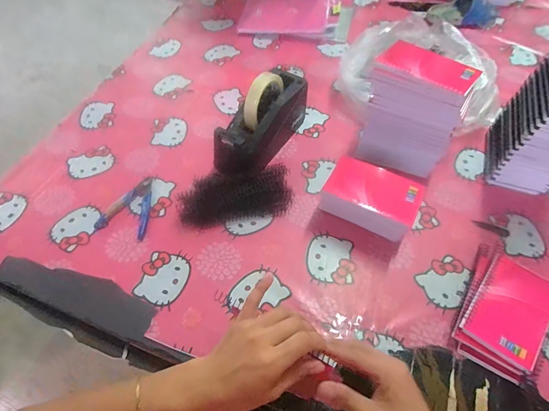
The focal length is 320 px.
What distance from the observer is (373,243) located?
0.516 m

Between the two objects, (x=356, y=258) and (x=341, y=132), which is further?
(x=341, y=132)

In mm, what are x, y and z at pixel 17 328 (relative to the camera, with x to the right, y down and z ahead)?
(-1073, 517, 1314)

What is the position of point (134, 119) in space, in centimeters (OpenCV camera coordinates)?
(-29.3, -18.0, 68.2)

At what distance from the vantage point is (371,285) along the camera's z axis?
1.568 feet

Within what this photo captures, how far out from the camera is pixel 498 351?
0.401 meters

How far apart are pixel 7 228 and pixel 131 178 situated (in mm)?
211

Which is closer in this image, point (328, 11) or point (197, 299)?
point (197, 299)

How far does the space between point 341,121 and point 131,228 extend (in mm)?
453

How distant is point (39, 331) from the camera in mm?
1310

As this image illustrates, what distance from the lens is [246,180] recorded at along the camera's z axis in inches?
21.93

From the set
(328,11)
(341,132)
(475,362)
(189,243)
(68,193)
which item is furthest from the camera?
(328,11)

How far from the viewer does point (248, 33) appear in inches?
33.45

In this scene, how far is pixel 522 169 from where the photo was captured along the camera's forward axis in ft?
1.775

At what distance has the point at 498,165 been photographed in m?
0.556

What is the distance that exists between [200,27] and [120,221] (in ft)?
2.049

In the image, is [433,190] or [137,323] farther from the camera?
[433,190]

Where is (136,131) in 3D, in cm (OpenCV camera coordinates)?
(-28.0, -14.9, 65.6)

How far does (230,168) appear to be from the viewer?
1.816ft

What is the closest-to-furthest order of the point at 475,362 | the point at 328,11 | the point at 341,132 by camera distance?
the point at 475,362, the point at 341,132, the point at 328,11

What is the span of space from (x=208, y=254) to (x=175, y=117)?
0.334 meters

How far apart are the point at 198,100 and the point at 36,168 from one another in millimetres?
341

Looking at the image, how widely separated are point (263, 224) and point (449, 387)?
0.338 metres
